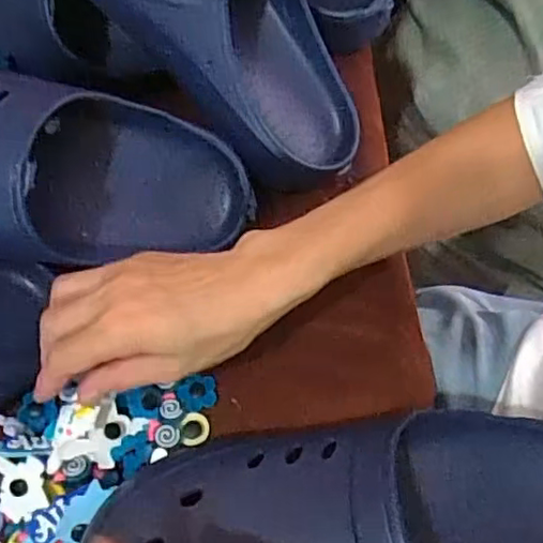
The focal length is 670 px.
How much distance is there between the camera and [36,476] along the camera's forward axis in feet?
1.247

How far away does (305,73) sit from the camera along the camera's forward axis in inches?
19.18

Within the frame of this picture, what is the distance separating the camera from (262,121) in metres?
0.468

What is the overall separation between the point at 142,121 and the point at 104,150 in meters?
0.033

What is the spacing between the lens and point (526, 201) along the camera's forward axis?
1.378 feet

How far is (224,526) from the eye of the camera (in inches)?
12.92

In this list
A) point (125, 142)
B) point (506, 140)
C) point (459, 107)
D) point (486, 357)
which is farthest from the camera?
point (459, 107)

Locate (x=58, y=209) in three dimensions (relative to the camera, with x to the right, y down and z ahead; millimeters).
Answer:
(-145, -41, 447)

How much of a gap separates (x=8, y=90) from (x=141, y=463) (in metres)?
0.229

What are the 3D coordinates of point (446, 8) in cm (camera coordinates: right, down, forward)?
(21.5, -32.7, 85.4)

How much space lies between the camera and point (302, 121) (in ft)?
1.579

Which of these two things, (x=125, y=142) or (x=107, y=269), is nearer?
(x=107, y=269)

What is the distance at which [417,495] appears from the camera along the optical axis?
37.1cm

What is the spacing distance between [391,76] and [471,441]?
0.574 m

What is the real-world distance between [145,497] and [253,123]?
0.850 ft

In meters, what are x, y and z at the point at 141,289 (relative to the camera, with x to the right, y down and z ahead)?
(-0.069, 0.010, 0.349)

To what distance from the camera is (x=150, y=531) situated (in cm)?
32.8

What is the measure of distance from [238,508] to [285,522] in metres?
0.026

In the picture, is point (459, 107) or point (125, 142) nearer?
point (125, 142)

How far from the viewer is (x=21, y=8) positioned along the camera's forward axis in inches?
18.05

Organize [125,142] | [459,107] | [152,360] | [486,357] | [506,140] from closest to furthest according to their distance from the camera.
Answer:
[152,360]
[506,140]
[125,142]
[486,357]
[459,107]

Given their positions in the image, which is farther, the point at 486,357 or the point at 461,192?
the point at 486,357

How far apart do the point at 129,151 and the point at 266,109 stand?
102 mm
